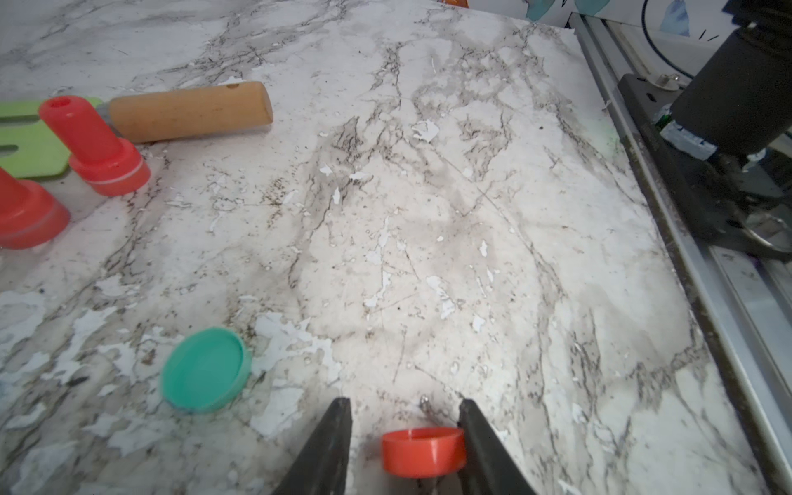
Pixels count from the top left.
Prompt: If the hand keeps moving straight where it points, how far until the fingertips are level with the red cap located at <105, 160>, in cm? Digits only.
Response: 7.5

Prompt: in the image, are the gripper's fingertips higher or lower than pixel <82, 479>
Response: higher

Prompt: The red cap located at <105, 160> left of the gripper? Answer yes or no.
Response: yes

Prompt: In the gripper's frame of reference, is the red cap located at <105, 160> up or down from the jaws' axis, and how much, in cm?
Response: 6.5 up

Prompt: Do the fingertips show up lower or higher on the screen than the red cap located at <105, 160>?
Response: lower

